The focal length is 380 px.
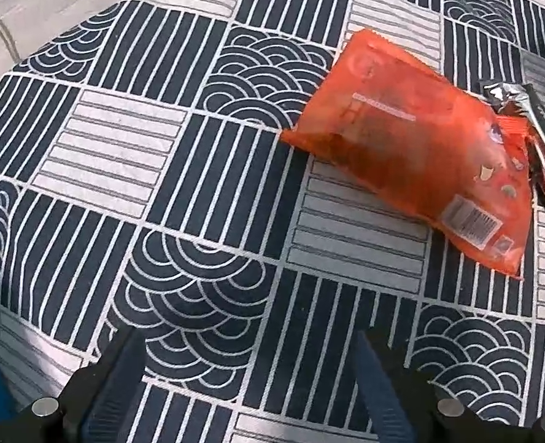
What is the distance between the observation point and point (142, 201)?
0.188 m

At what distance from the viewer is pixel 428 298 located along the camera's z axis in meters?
0.181

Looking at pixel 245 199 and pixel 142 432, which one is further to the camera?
pixel 245 199

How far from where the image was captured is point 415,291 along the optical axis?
182mm

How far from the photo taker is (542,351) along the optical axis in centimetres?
16.0

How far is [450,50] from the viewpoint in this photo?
23.4 cm

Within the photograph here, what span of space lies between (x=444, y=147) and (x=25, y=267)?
22.4 cm

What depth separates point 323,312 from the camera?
0.582 feet

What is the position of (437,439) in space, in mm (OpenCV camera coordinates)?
(37, 47, 67)

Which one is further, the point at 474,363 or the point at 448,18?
the point at 448,18

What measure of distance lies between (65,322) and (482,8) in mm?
375

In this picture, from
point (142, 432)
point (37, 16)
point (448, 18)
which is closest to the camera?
point (142, 432)

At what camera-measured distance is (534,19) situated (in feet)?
0.798

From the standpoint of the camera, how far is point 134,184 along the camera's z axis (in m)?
0.191

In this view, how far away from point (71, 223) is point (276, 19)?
0.598 ft

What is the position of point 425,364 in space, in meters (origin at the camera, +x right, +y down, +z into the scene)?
(0.077, 0.070, 0.168)

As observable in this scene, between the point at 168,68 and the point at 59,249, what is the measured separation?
12.5 centimetres

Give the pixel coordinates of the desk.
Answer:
(139, 163)

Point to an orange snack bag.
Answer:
(418, 154)
